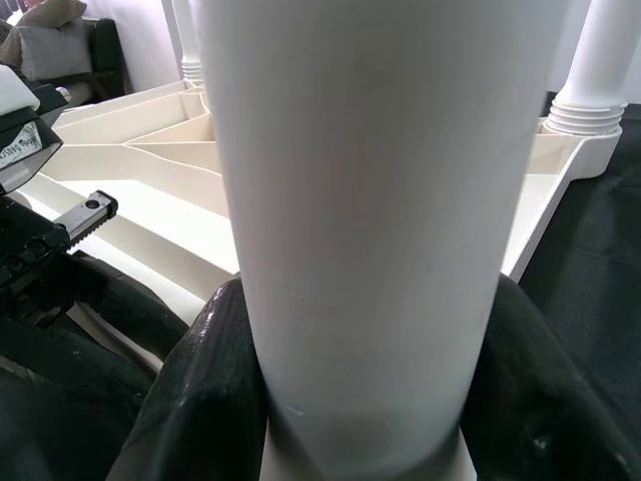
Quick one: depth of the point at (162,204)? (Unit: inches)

11.8 in

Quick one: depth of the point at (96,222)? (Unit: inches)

6.7 in

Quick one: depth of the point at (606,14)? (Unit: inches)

11.7 in

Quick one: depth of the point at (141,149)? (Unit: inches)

12.8 in

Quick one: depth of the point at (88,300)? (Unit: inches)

6.8 in

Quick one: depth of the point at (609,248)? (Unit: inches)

10.4 in

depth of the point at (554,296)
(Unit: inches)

8.6 in

